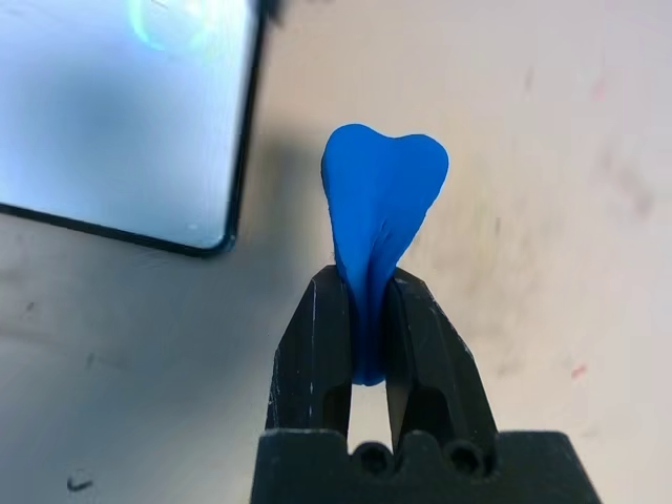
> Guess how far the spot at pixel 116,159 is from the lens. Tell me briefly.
Depth: 5.6 inches.
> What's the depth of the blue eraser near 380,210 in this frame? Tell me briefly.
Depth: 4.2 inches.
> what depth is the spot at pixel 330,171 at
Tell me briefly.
4.1 inches or so.
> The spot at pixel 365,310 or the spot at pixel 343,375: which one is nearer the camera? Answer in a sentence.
The nearer one is the spot at pixel 343,375.
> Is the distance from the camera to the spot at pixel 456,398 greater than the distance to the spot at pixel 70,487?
no
